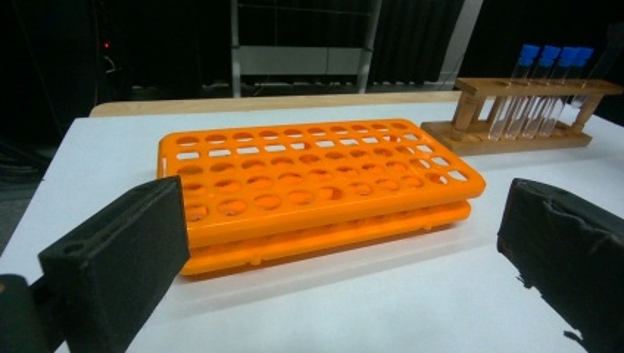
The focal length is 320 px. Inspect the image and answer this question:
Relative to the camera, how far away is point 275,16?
1892 mm

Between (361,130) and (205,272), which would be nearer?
(205,272)

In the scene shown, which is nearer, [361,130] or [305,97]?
[361,130]

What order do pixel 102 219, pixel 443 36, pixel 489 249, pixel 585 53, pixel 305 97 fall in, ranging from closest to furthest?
1. pixel 102 219
2. pixel 489 249
3. pixel 585 53
4. pixel 305 97
5. pixel 443 36

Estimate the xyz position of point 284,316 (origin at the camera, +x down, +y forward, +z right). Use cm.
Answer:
(8.6, 19.5, -1.7)

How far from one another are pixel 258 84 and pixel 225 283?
7.053ft

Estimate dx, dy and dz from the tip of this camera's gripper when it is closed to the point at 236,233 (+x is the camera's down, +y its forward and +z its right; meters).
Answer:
(0.026, 0.078, -0.055)

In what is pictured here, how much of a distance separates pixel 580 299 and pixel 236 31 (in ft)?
5.68

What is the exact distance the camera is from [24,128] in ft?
3.76

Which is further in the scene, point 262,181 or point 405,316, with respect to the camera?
point 262,181

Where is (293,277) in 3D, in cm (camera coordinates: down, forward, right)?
(6.9, 22.0, -1.3)

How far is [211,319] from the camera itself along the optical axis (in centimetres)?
18.8

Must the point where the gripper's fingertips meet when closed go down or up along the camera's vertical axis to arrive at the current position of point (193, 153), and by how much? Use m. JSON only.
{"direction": "up", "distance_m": 0.026}

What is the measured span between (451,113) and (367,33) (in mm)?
1479

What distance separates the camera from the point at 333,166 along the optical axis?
0.825ft

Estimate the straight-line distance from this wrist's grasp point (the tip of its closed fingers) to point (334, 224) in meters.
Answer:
0.11

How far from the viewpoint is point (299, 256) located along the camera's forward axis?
9.28 inches

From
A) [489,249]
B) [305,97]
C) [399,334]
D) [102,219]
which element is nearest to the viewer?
[102,219]

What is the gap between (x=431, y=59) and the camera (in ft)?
8.53

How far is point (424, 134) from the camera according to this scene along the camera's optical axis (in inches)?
12.47

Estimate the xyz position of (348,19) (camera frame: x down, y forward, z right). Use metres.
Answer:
(-1.058, 2.139, 0.241)

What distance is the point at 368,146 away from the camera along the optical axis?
11.20 inches

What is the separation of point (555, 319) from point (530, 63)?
0.28 metres

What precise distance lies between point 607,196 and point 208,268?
1.363 feet

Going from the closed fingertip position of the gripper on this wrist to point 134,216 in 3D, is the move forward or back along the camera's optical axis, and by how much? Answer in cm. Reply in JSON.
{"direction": "back", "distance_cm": 4.7}

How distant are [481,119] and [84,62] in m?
1.36

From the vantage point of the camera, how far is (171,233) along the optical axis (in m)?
0.08
